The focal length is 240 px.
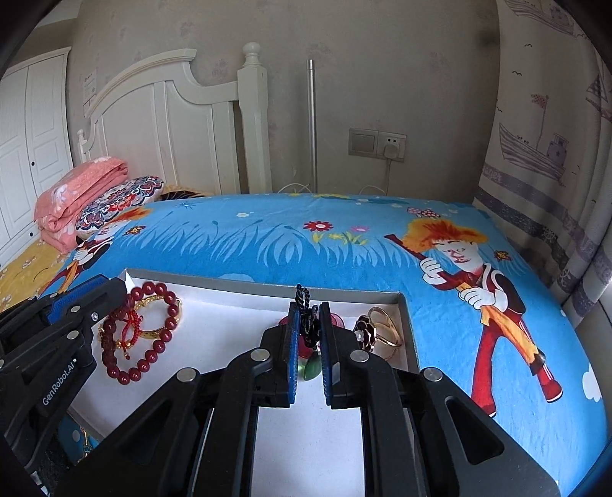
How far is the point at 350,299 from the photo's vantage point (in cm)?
18.6

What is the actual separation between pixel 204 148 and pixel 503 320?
928 millimetres

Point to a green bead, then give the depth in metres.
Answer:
(311,369), 0.143 metres

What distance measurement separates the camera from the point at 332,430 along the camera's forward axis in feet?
0.387

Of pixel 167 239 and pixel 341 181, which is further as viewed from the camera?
pixel 341 181

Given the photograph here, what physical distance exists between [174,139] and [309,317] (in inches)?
37.79

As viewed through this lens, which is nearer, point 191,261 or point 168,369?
point 168,369

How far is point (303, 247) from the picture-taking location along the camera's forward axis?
0.952 feet

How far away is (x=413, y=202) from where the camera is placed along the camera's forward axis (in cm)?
41.2

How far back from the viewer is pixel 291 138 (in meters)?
0.693

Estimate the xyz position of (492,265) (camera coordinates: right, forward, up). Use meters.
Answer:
(0.252, 0.250, -0.017)

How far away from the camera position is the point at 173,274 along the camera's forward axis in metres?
0.205

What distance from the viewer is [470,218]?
1.195ft

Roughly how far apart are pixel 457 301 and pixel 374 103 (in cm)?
60.5

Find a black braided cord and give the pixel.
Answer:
(306, 311)

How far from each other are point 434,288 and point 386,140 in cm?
54.9

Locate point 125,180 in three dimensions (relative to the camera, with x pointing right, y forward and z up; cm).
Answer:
(-91.6, 88.5, 36.4)

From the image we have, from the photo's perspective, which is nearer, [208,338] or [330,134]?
[208,338]

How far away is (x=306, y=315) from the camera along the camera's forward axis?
0.361 feet

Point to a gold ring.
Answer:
(384, 328)
